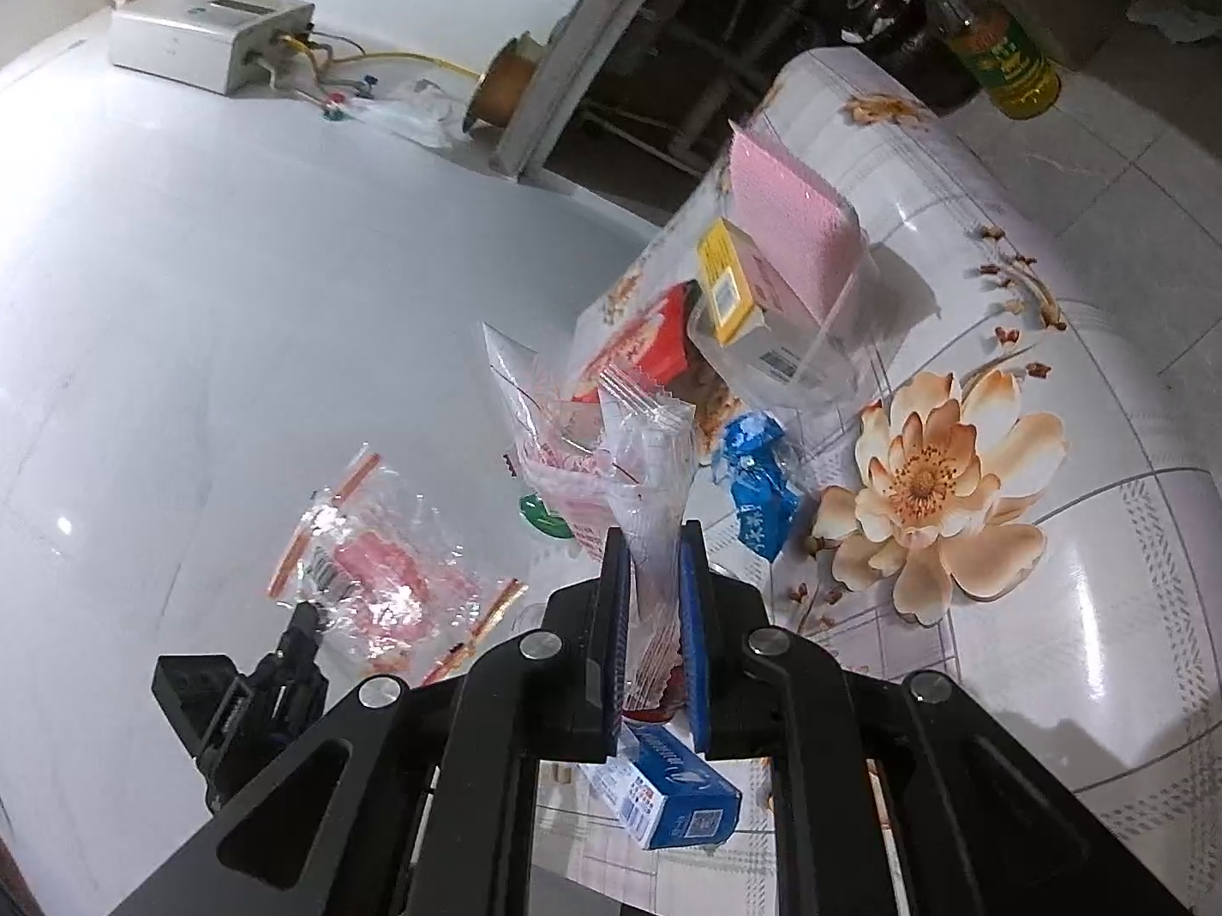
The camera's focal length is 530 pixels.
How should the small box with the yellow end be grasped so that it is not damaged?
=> Gently, by its opposite flat sides.
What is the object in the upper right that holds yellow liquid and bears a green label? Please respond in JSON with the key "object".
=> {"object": "bottle"}
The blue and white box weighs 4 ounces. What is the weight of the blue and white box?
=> 4 ounces
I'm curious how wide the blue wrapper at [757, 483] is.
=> 32 millimeters
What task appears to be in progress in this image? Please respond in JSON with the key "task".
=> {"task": "picking up a plastic-wrapped item from a cluttered surface with a gripper"}
